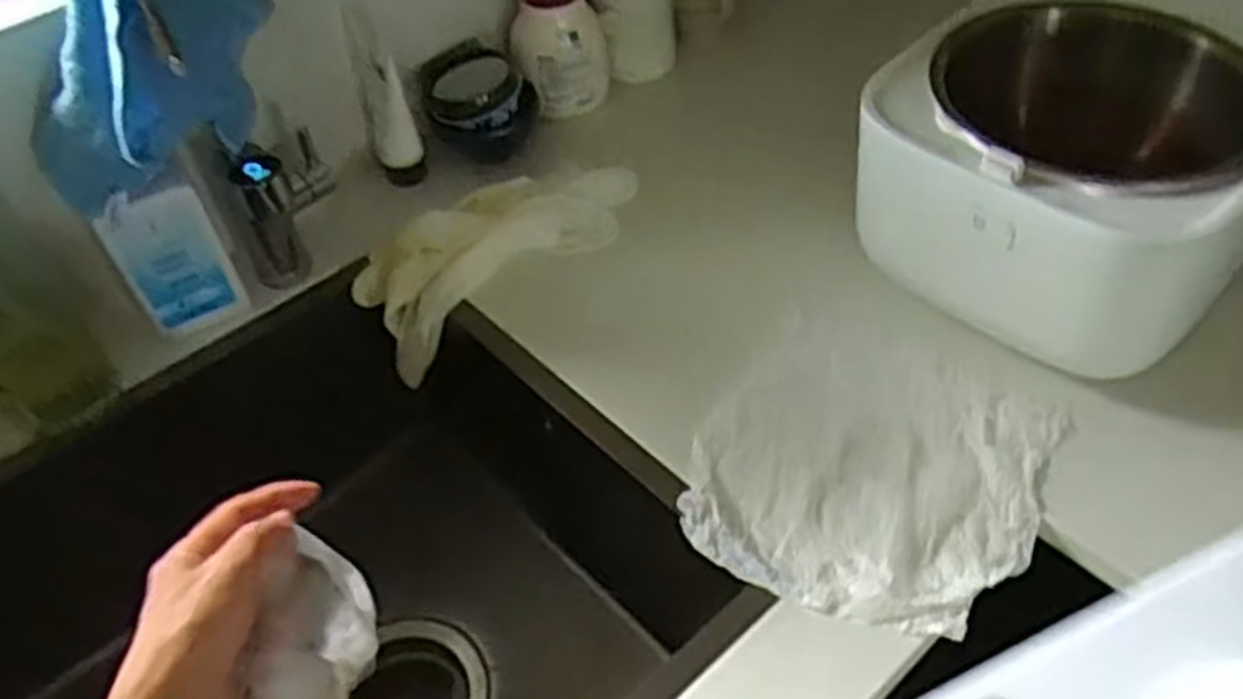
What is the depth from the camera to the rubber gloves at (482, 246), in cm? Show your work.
Edges: (394, 356), (635, 174)
Physical span across the line of sight ~ 25.0 cm
Span in the image = sqrt((635 - 394)**2 + (356 - 174)**2) = 302 px
Focal length ~ 1010 px
Depth = focal length * physical span / span in the image = 1010 * 25.0 / 302 = 83.6 cm
